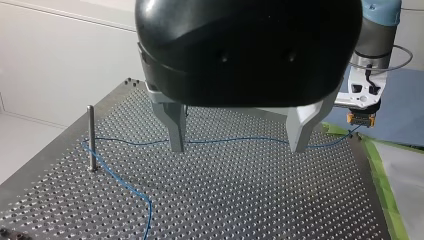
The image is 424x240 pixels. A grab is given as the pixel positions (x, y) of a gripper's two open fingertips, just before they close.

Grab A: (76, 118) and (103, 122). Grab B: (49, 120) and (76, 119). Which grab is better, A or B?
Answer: A

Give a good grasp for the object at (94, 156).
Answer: [[79, 124], [102, 115]]

